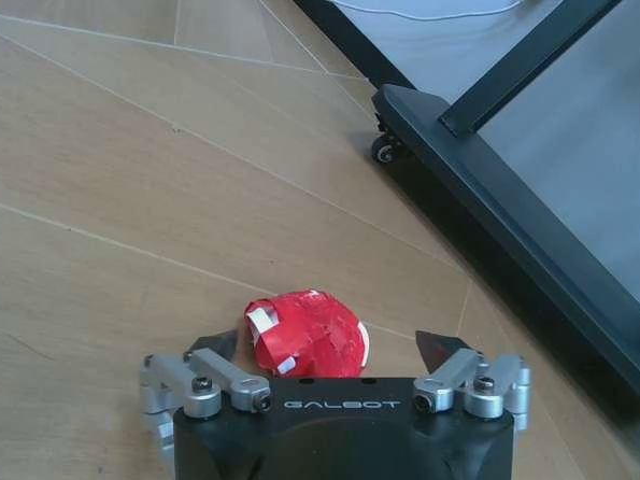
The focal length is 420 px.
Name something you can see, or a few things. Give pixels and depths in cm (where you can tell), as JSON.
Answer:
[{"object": "floor", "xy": [96, 187], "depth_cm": 23.5}, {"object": "crumpled red-and-white wrapper", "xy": [302, 333]}]

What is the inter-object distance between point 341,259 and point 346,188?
0.432 ft

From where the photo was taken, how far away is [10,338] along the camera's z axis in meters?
0.158

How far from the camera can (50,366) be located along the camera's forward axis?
6.33 inches

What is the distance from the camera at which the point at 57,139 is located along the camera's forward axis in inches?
9.41

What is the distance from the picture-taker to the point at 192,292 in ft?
0.763

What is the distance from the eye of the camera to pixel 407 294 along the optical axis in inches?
16.00

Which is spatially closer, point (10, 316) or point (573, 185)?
point (10, 316)

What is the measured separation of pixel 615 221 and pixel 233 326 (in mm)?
899

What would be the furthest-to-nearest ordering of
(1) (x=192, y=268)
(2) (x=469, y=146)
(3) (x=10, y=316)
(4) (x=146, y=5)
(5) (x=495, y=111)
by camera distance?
(5) (x=495, y=111) > (2) (x=469, y=146) > (4) (x=146, y=5) > (1) (x=192, y=268) > (3) (x=10, y=316)

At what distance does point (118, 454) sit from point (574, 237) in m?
0.886

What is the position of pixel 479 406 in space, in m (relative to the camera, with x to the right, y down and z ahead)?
(0.047, 0.049, 0.124)

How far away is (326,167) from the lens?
47.6 cm

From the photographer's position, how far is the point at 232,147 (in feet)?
1.205

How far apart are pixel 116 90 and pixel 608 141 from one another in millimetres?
883

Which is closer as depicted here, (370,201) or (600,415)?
(370,201)

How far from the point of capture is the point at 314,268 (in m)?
0.329

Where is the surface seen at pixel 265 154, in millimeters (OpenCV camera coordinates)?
(-52, -81, 399)
